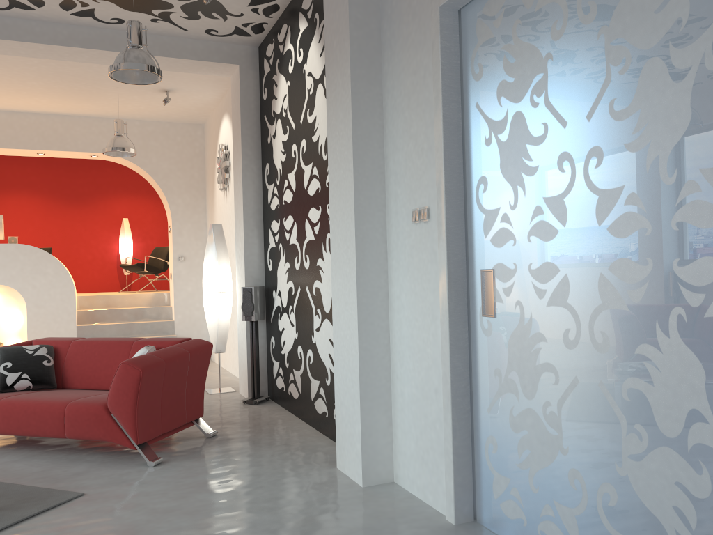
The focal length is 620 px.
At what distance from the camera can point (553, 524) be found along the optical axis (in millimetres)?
2454

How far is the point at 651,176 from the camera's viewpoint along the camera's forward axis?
199 cm

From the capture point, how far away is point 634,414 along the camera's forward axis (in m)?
2.07

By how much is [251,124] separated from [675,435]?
5060 millimetres

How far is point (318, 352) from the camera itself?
15.5 ft

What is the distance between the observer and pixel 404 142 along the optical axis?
3350 mm

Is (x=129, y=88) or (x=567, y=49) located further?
(x=129, y=88)

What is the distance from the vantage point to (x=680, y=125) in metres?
1.89

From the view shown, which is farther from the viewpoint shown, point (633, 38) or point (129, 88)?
point (129, 88)

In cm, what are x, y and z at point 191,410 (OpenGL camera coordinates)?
(-123, -107, -462)

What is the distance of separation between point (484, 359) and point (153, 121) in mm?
7462

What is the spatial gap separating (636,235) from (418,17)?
1.74m

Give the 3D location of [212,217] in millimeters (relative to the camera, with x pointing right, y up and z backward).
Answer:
(-2033, 704, -8731)

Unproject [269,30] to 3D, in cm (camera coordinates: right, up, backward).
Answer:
(-81, 221, -576)

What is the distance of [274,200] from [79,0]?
89.6 inches

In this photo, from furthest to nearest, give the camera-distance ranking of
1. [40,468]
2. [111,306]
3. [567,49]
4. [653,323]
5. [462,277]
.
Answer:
[111,306]
[40,468]
[462,277]
[567,49]
[653,323]

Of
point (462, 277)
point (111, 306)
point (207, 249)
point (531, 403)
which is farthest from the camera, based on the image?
point (111, 306)

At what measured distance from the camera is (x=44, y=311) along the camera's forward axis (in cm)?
833

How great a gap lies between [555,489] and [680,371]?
80cm

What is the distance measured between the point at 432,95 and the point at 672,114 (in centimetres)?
136

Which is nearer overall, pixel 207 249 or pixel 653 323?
pixel 653 323

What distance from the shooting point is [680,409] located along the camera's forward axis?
6.27 feet

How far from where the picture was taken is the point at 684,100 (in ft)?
6.14
